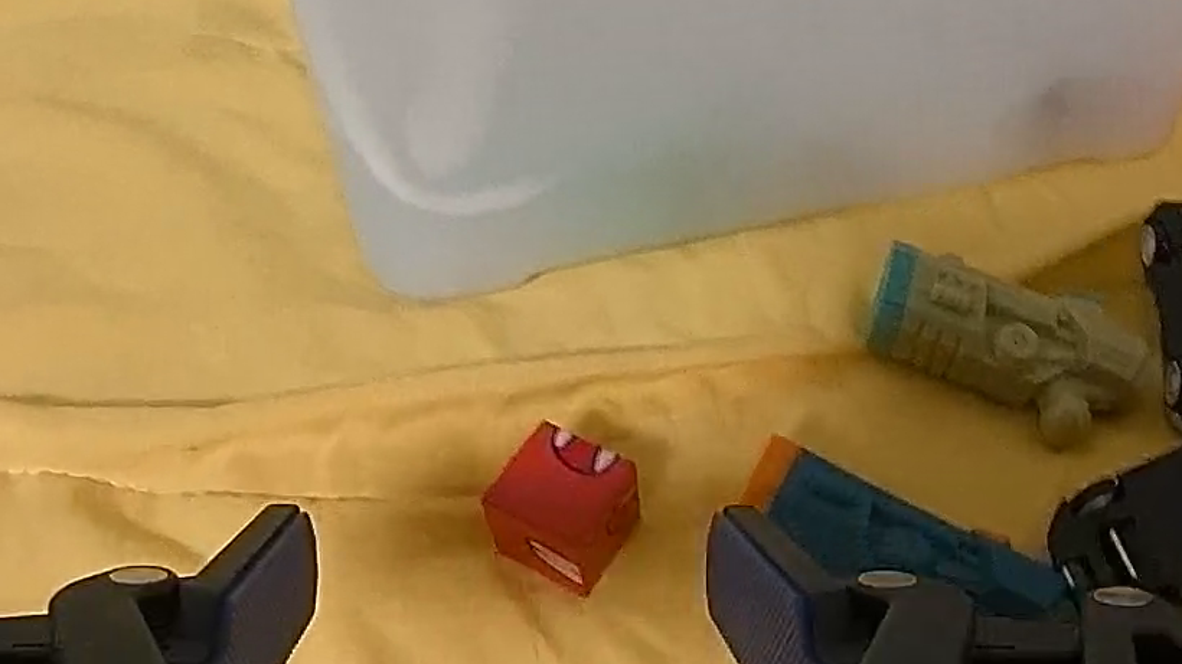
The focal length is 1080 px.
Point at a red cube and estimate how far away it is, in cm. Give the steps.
Position in the image: (561, 507)
Edges: (498, 473), (627, 540)
Apparent span = sqrt((627 - 498)^2 + (540 - 473)^2) = 145 px
Actual span ≈ 2.7 cm
Depth = focal length * actual span / apparent span = 1080 * 2.7 / 145 = 20.1 cm
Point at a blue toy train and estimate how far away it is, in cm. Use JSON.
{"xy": [897, 530], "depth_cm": 17.7}
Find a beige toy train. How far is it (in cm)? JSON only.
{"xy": [1011, 343], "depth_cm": 20.8}
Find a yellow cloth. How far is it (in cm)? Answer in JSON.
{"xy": [105, 183], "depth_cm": 30.1}
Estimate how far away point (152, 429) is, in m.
0.222
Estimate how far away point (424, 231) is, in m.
0.242
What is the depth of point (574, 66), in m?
0.217
